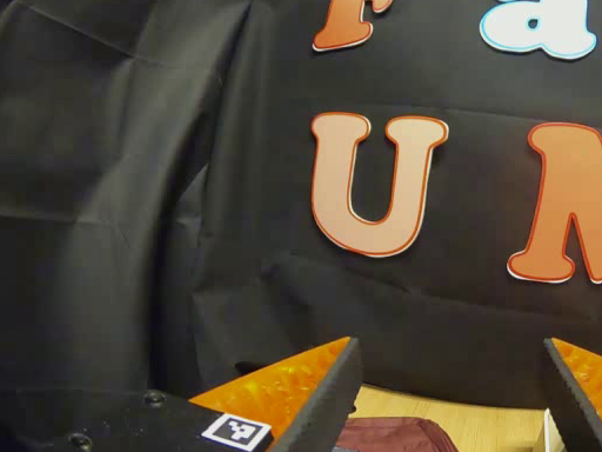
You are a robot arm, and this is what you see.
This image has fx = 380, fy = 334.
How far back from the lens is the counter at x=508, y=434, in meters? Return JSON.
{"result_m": 0.537}

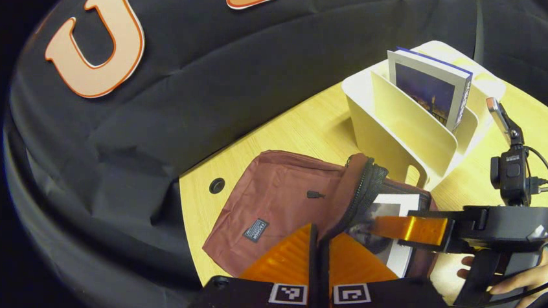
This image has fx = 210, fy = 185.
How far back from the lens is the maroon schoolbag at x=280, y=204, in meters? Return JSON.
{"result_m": 0.299}

